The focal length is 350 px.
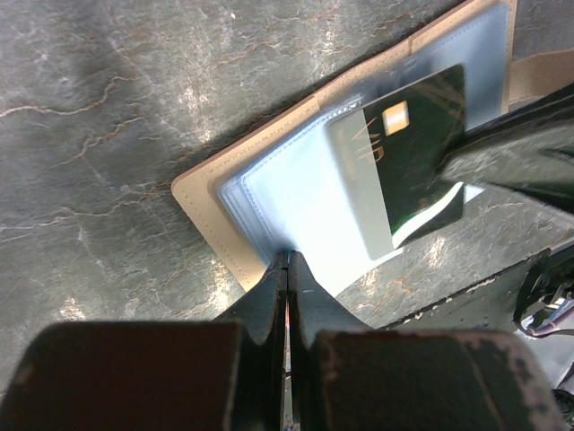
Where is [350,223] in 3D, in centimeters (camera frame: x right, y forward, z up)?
(2.5, 15.5, -0.3)

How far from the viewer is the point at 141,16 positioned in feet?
0.295

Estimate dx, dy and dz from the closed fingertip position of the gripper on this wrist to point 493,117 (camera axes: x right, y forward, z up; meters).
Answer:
(0.100, 0.020, 0.068)

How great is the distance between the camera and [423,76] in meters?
0.138

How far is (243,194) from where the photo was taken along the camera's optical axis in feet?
0.406

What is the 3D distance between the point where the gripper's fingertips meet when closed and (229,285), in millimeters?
27

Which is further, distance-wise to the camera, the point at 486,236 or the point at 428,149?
the point at 486,236

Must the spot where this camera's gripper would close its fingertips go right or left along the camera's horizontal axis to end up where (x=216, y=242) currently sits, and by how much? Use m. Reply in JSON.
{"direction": "left", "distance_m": 0.027}

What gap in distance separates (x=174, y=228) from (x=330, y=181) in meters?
0.061

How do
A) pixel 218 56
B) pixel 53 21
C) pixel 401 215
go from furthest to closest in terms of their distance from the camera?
1. pixel 401 215
2. pixel 218 56
3. pixel 53 21

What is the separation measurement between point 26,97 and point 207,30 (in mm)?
50

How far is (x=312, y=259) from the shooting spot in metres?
0.158

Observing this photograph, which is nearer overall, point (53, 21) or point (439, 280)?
point (53, 21)

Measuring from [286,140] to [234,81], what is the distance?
26 mm

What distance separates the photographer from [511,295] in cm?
32.9

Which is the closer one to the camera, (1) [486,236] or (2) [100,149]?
(2) [100,149]

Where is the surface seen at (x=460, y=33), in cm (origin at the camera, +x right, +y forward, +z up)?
(6.6, 13.6, 7.2)

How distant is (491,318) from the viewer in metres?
0.328

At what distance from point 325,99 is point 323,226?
5.2cm

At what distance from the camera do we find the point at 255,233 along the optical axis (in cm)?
13.6

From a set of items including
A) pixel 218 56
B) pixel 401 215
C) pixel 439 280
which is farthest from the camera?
pixel 439 280

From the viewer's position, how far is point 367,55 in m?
0.129

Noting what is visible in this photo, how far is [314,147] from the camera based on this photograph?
12.7 cm

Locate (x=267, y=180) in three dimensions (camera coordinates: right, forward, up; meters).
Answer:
(-0.009, 0.125, 0.013)

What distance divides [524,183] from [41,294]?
185 millimetres

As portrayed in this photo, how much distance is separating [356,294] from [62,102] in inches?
6.47

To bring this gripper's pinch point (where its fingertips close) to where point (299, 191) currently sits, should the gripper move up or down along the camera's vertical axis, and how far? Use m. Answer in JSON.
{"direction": "up", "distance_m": 0.029}
